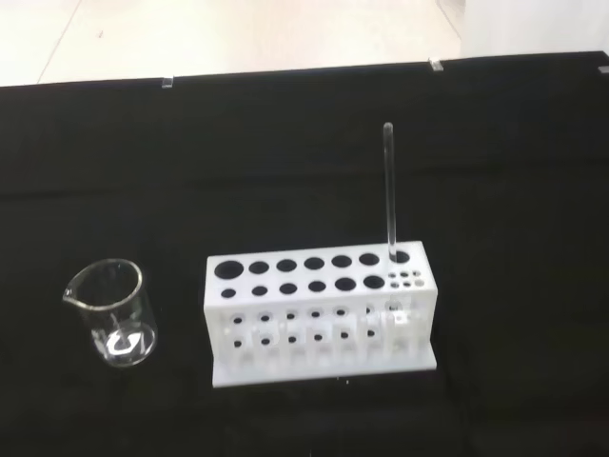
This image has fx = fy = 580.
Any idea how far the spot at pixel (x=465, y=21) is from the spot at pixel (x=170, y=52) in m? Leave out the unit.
1.24
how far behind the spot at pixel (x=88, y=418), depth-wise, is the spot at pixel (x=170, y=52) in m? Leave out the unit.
1.97
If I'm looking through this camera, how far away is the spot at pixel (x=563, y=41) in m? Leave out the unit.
1.41
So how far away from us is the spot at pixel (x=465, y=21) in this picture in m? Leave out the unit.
2.17
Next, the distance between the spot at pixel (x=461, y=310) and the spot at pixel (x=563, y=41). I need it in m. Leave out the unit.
1.03
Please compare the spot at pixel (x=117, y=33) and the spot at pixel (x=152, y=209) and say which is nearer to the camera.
spot at pixel (x=152, y=209)
